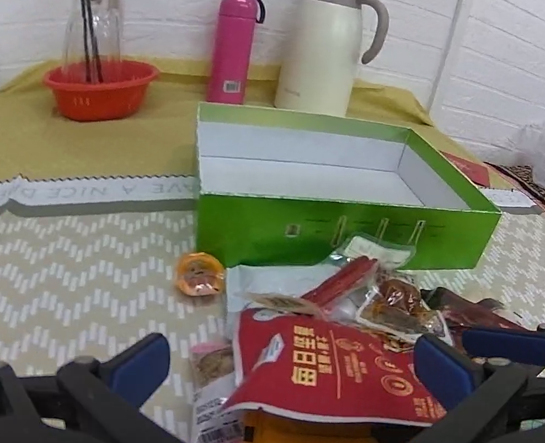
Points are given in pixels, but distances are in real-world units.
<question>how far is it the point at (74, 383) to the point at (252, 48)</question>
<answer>722 mm</answer>
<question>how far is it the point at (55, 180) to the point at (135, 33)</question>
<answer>370 mm</answer>
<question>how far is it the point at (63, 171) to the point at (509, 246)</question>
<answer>527 mm</answer>
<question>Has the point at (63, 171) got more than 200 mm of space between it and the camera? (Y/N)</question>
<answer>Y</answer>
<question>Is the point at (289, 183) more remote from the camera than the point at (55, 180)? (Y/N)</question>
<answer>Y</answer>
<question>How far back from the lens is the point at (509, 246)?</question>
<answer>438 mm</answer>
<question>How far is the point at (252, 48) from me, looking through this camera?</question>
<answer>708 mm</answer>
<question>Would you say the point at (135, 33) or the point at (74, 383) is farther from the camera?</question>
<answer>the point at (135, 33)</answer>
